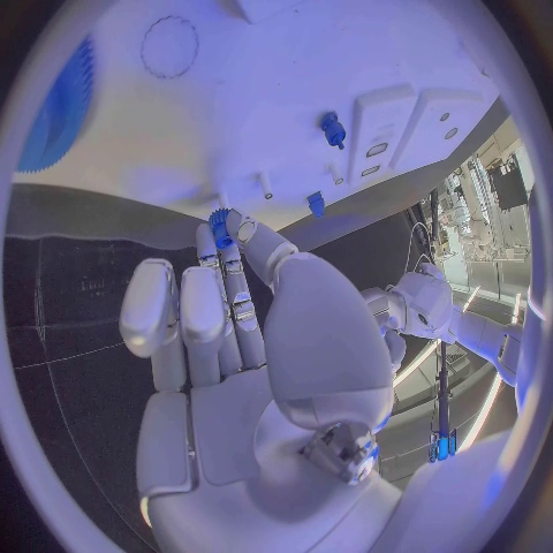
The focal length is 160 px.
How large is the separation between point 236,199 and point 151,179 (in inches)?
3.37

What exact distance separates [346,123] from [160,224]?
0.18 metres

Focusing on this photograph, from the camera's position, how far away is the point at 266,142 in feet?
0.31

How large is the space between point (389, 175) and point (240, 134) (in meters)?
0.24

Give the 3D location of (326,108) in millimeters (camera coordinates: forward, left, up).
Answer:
(77, -37, 90)

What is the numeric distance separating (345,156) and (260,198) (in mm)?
98

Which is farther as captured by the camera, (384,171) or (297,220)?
(297,220)

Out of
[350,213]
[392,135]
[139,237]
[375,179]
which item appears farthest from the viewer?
[350,213]

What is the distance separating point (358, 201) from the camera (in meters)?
0.26

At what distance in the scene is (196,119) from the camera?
61 mm

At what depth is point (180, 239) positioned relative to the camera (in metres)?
0.17

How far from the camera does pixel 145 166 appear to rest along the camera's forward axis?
0.228ft

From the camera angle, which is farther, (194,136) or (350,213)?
(350,213)

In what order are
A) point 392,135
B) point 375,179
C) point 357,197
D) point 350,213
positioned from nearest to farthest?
point 392,135 → point 375,179 → point 357,197 → point 350,213

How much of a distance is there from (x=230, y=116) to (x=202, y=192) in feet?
0.21

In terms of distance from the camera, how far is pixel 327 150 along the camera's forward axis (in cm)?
11.8

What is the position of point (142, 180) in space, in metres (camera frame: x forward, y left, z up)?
(0.077, 0.089, 0.053)

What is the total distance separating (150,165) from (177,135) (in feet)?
0.09

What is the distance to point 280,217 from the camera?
0.23 meters

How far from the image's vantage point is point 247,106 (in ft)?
0.22

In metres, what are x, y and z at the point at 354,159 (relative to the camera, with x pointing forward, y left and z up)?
(0.126, -0.083, 0.094)

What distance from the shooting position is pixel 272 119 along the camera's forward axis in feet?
0.26

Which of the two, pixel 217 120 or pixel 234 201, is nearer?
pixel 217 120
